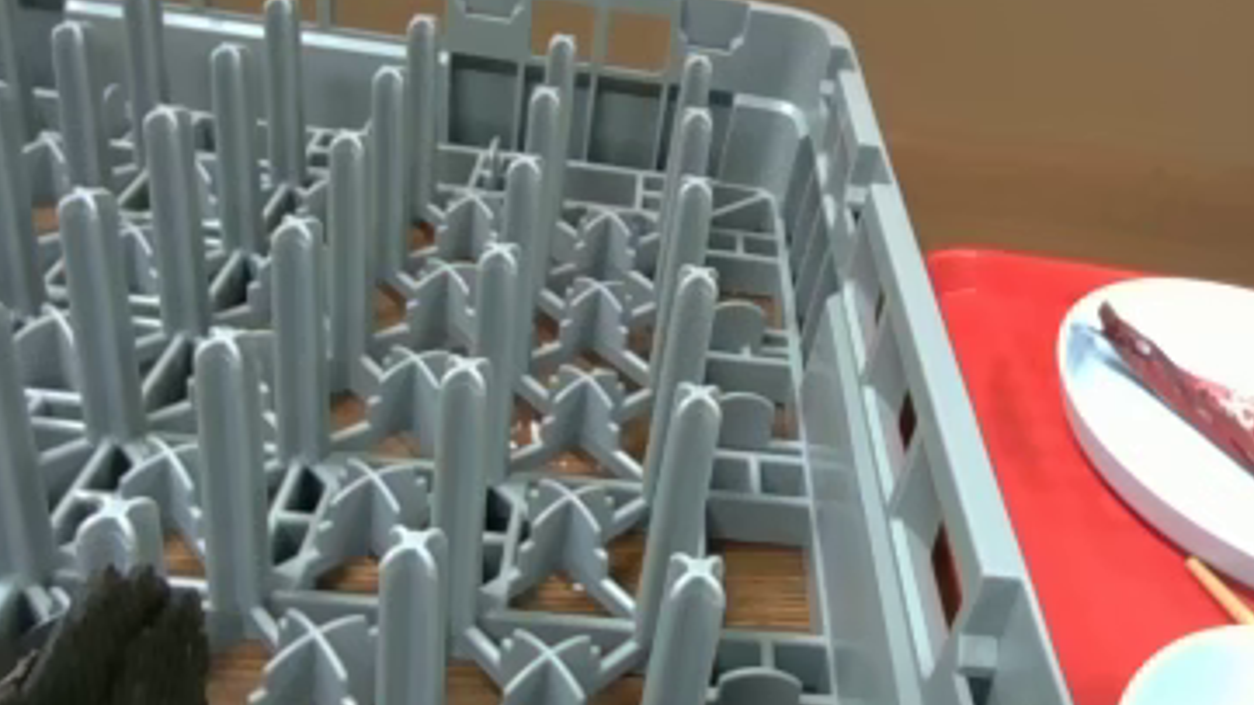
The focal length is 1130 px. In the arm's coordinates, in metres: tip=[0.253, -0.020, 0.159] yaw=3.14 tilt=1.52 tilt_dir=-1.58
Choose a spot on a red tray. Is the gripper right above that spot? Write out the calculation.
Red tray: at (1016, 411)
Where the gripper would land: below the image
Offset right in the image ≈ 0.130 m
Offset up in the image ≈ 0.272 m
Image right, in the arm's axes = (cos(yaw), sin(yaw)) = (cos(3.14), sin(3.14)) = (-1.000, 0.002)
Image up, in the arm's axes = (-sin(yaw), cos(yaw)) = (-0.002, -1.000)
Move = offset right * image right + offset up * image up = 0.130 * (-1.000, 0.002) + 0.272 * (-0.002, -1.000) = (-0.131, -0.272) m
Goal = tip + move = (0.253, -0.020) + (-0.131, -0.272) = (0.122, -0.292) m
Length of the move = sqrt((-0.131)^2 + (-0.272)^2) = 0.302 m
Lined up (within 0.02 m)? 0.302 >= 0.02, so no
